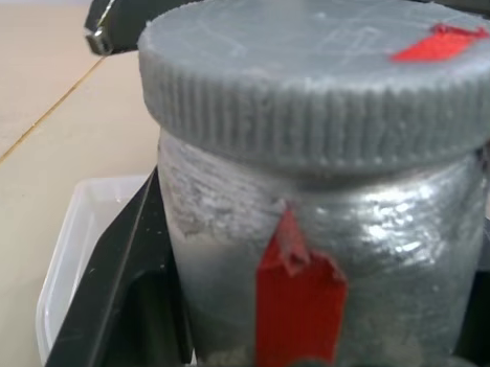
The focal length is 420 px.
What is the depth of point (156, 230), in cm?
6.5
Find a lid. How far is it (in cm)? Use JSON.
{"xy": [316, 117], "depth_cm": 5.2}
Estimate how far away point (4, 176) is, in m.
0.304
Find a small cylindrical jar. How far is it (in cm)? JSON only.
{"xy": [282, 98], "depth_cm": 5.2}
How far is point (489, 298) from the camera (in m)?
0.062
